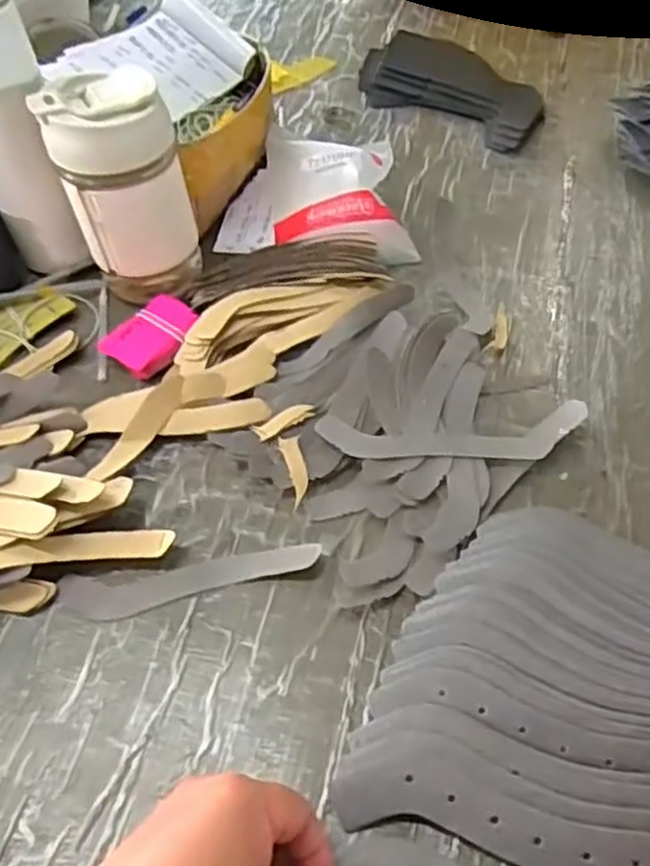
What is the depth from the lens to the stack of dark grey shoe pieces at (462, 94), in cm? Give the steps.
Edges: (366, 56), (543, 118)
Physical size across the view ≈ 19.7 cm
Apparent size = √((543 - 366)² + (118 - 56)²) = 188 px
Focal length ≈ 750 px
Distance = focal length × physical size / apparent size = 750 × 19.7 / 188 = 78.6 cm
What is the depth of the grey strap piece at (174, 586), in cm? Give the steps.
Edges: (58, 601), (313, 566)
Physical size across the view ≈ 15.3 cm
Apparent size = √((313 - 58)² + (601 - 566)²) = 257 px
Distance = focal length × physical size / apparent size = 750 × 15.3 / 257 = 44.6 cm
